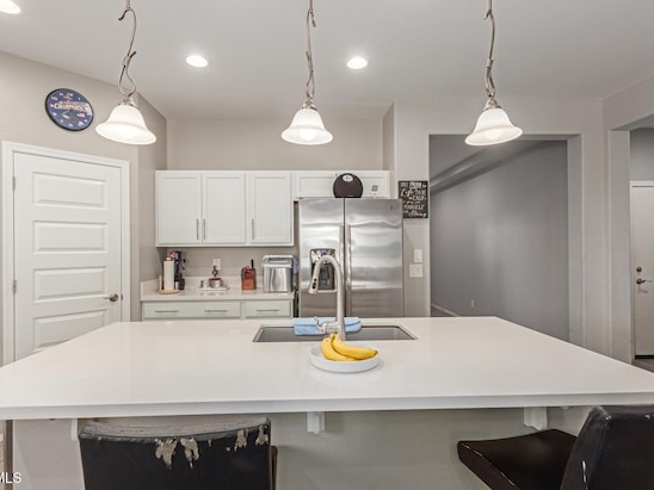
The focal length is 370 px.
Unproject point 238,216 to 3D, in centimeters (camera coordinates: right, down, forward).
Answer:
(-90, -29, 368)

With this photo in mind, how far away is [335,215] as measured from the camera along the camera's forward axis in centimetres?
325

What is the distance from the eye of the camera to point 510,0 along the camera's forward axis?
7.01ft

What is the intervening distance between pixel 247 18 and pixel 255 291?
2.37m

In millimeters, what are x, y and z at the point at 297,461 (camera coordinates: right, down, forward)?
(-111, 812, 1370)

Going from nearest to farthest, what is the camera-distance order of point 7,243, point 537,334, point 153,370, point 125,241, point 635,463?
point 635,463
point 153,370
point 537,334
point 7,243
point 125,241

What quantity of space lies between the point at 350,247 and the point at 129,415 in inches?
94.5

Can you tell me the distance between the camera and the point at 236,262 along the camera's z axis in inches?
157

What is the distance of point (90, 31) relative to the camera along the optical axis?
235 centimetres

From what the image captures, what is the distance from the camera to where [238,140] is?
160 inches

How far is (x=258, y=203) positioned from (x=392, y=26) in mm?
1979

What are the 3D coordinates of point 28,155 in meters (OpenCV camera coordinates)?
(-2.20, -0.66, 2.66)

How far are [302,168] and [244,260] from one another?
1202mm

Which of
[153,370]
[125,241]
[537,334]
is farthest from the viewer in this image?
[125,241]

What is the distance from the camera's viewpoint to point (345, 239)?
3.25 m

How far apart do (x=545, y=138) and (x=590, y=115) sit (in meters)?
0.42

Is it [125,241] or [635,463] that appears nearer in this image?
[635,463]

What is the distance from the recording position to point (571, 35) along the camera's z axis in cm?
250

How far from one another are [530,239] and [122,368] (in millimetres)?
4832

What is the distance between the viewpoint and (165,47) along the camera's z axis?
8.39 ft

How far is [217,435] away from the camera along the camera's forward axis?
78cm

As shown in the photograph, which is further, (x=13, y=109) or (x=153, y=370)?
(x=13, y=109)

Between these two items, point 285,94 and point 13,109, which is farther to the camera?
point 285,94
